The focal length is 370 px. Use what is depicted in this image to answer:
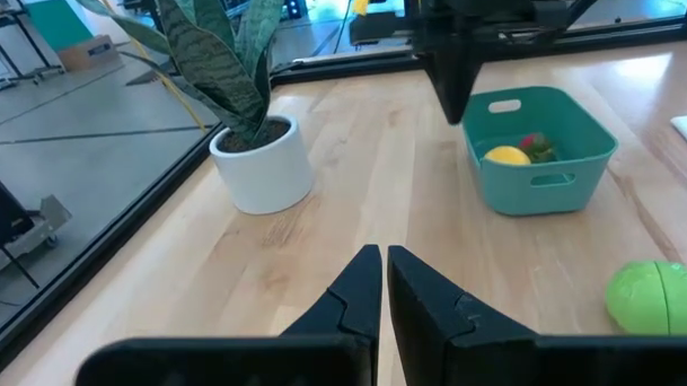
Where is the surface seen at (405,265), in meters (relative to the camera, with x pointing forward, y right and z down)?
(0.089, 0.015, 0.018)

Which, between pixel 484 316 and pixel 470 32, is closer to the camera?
pixel 484 316

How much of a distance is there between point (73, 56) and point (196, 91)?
622.3 centimetres

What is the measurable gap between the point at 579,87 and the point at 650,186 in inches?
9.41

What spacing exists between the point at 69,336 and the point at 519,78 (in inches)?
24.97

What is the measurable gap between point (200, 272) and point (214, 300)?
4.4 centimetres

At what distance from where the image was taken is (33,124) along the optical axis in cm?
389.6

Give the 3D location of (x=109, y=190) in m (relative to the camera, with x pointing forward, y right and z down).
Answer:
(2.347, -1.486, -0.017)

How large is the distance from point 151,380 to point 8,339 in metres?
0.371

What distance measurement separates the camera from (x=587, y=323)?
223 millimetres

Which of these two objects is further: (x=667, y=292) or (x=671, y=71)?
(x=671, y=71)

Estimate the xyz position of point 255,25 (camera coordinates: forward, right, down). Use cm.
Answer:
(34.0, -8.1, -15.4)

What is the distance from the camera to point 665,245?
10.18 inches

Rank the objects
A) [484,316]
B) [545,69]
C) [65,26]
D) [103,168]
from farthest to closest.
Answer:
[65,26], [103,168], [545,69], [484,316]

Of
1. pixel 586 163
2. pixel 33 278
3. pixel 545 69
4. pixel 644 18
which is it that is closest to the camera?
pixel 586 163

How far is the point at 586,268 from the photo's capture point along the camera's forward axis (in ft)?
0.841

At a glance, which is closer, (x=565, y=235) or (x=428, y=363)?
(x=428, y=363)

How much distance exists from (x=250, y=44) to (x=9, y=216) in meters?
2.121

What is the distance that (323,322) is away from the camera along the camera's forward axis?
0.204ft

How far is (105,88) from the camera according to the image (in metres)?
4.637

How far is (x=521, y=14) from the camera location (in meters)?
0.291

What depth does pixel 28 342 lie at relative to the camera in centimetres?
30.3

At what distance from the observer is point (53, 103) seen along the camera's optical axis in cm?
449.2
